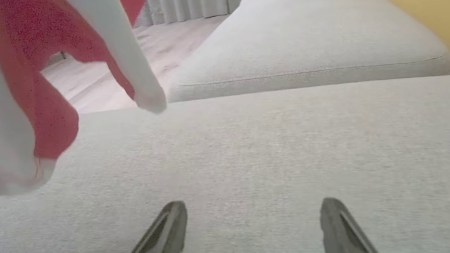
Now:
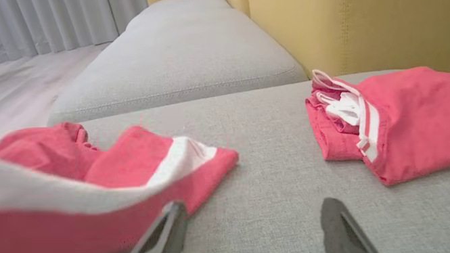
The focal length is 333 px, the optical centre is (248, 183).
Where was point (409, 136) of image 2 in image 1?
out of view
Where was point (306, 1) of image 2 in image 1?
out of view
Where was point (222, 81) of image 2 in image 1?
[357, 64]
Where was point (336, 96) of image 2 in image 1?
out of view
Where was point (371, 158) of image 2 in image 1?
out of view
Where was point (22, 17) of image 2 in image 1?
out of view
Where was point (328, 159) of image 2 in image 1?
out of view
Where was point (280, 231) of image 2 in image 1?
out of view
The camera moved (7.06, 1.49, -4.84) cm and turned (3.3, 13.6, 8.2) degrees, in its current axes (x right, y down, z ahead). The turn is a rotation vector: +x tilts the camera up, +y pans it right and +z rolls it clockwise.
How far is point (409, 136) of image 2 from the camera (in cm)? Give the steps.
Same point in image 1: out of view, so can't triangulate
Depth ≈ 26.4 cm
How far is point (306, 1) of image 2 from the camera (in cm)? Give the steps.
Same point in image 1: out of view, so can't triangulate
Depth ≈ 68.4 cm
